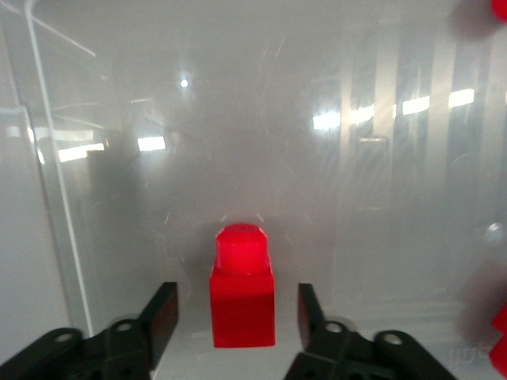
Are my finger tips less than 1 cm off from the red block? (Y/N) N
